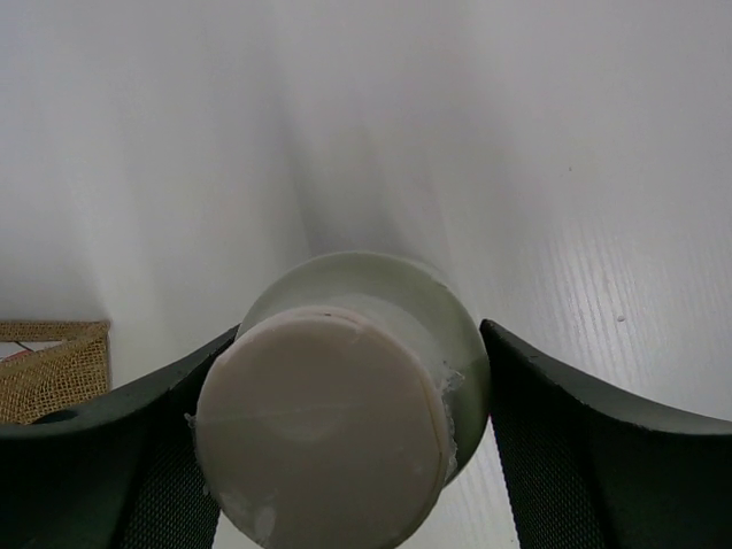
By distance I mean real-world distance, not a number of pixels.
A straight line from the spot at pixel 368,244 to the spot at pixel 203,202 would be 9.3 cm long.
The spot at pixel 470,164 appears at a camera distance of 22.2 cm.
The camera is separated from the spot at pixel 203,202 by 24.3 cm.
